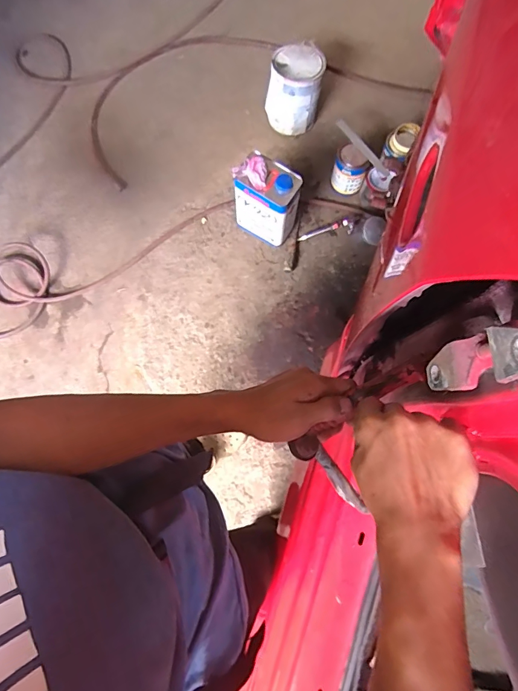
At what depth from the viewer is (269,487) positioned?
125.6cm

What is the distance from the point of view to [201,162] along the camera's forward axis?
1523 millimetres

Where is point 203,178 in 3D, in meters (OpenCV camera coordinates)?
(-0.198, -0.591, 1.484)

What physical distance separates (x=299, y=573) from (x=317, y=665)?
11.9 cm

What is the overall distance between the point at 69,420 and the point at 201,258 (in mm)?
1138

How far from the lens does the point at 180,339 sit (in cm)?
135.9

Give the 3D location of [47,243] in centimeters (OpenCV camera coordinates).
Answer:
(-71.0, -34.3, 140.6)

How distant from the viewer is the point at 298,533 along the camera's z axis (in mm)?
657

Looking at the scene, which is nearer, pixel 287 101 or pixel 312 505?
pixel 312 505

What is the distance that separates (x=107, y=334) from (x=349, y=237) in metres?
0.863

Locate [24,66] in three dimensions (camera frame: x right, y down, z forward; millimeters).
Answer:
(-878, -1044, 1582)

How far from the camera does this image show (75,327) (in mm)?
1350

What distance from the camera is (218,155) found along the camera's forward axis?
1524mm

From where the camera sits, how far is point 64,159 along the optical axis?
1.485 meters

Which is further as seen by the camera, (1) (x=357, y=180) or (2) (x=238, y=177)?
(1) (x=357, y=180)

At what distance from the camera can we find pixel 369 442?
0.276m

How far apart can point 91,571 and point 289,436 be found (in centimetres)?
17.4

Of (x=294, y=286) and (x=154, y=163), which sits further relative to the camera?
(x=154, y=163)

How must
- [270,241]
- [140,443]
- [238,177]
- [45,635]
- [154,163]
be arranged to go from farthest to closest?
1. [154,163]
2. [270,241]
3. [238,177]
4. [140,443]
5. [45,635]

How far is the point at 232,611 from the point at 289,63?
155.3 cm

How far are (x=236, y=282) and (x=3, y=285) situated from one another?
2.566 feet

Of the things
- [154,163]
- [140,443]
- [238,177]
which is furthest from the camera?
[154,163]

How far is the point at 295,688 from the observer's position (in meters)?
0.577
